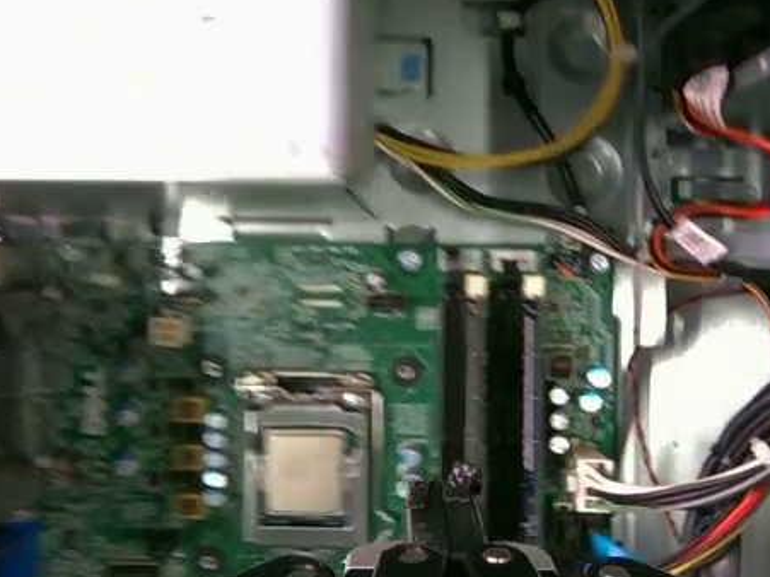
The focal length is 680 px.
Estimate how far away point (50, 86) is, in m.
0.122
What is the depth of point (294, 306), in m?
0.262
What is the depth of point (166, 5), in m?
0.121
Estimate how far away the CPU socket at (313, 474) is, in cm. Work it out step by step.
Actual size ≈ 4.7 cm
Edges: (245, 474), (369, 474)
Size in pixels = 369 - 245 = 124 px
Distance from the camera = focal length · actual size / size in pixels = 680 · 4.7 / 124 = 25.8 cm
